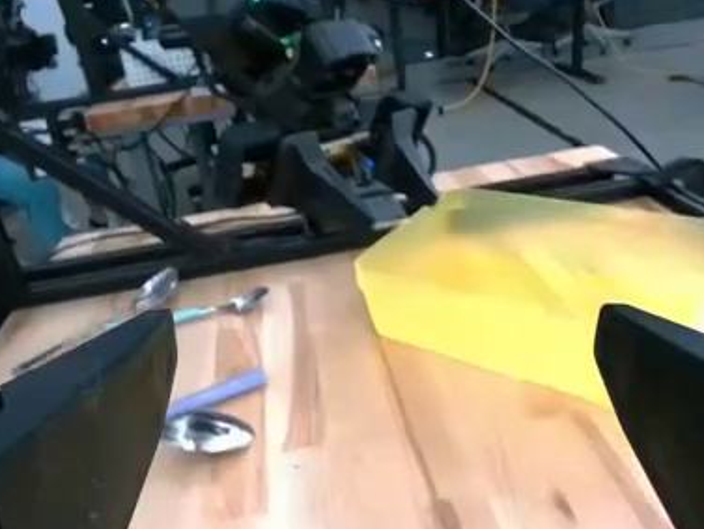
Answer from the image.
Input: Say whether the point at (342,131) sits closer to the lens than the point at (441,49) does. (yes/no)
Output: yes
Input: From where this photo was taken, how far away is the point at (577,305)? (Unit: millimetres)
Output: 531
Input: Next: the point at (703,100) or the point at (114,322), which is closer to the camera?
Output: point at (114,322)
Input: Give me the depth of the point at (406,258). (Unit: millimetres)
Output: 563
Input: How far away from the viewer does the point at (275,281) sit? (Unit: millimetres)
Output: 640
